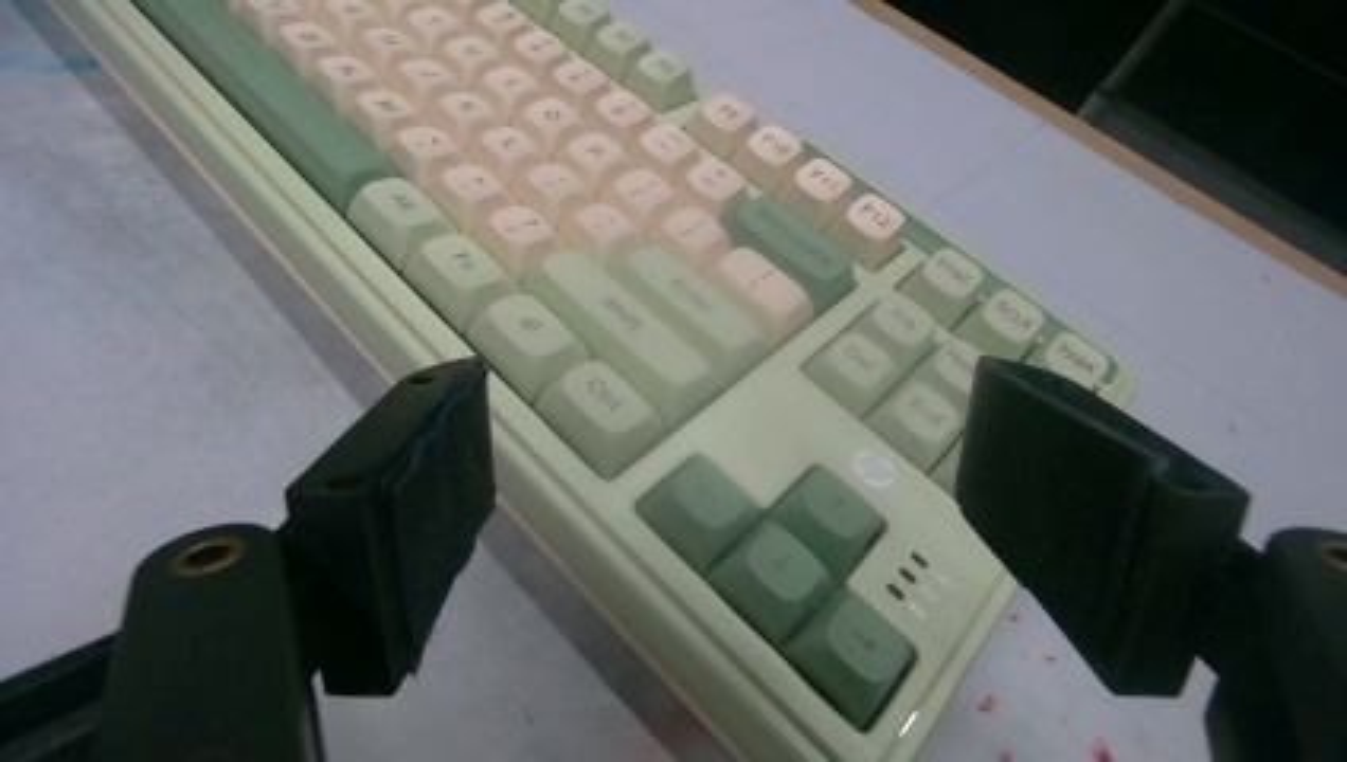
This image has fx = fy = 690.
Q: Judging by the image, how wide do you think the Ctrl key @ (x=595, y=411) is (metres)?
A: Roughly 0.022 metres.
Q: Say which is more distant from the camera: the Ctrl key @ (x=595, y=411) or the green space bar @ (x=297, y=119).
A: The green space bar is further.
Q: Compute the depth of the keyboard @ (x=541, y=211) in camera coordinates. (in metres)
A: Depth: 0.177 metres.
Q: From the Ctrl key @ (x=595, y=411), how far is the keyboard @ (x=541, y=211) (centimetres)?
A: Roughly 6.5 centimetres.
